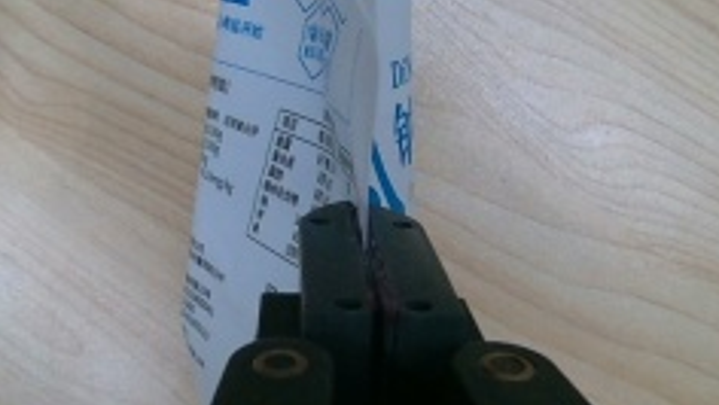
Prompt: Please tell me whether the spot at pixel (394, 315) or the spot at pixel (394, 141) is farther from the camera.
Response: The spot at pixel (394, 141).

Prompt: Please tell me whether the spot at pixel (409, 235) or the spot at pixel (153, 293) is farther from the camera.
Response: The spot at pixel (153, 293).

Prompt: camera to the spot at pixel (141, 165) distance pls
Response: 21 cm.

